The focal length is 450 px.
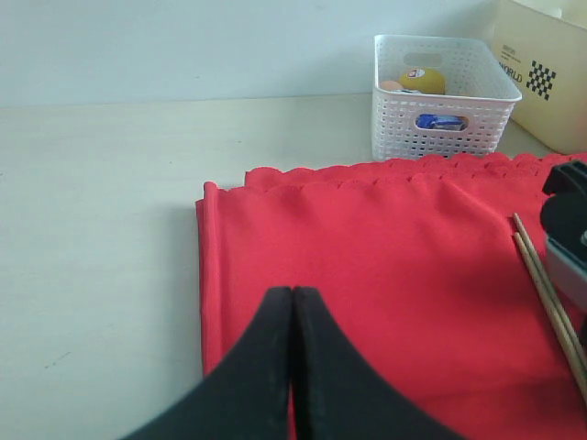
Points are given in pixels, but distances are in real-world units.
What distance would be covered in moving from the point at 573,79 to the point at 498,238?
0.218 meters

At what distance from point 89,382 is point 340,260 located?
20.0 cm

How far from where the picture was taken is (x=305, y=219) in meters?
0.412

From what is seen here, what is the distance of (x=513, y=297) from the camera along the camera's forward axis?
0.344 m

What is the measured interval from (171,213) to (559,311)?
1.100 feet

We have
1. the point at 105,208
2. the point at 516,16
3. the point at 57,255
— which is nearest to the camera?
the point at 57,255

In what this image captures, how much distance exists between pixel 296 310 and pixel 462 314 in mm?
268

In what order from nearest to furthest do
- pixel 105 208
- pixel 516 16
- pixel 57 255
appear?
pixel 57 255
pixel 105 208
pixel 516 16

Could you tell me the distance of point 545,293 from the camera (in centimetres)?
34.6

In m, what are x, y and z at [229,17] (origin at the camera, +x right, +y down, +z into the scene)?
(-0.080, -0.234, 0.585)

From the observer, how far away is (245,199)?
430 millimetres

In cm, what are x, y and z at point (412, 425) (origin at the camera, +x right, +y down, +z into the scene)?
(1.6, 3.0, 6.1)

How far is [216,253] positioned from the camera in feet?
1.203

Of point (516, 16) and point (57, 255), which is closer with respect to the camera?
point (57, 255)

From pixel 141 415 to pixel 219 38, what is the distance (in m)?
0.472

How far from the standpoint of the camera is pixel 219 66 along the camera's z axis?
0.622 meters

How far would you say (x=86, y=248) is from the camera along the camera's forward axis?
0.394m

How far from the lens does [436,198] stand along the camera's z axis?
1.457ft

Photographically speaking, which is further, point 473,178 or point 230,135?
point 230,135

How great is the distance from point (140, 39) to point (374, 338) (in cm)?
47.8

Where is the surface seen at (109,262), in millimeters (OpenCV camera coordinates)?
(-152, 53, 380)

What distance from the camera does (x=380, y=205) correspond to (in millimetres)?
433

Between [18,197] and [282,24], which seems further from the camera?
[282,24]
